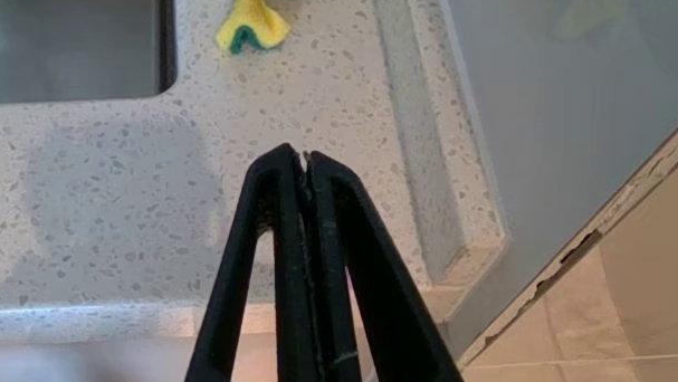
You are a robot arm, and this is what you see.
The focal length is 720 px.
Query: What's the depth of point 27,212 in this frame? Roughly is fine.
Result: around 29 centimetres
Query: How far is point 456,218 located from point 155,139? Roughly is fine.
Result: around 13 centimetres
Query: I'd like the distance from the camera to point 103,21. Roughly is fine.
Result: around 62 centimetres
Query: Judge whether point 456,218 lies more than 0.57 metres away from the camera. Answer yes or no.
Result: no
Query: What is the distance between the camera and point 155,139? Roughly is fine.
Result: around 31 centimetres
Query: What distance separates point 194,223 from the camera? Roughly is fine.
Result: around 30 centimetres
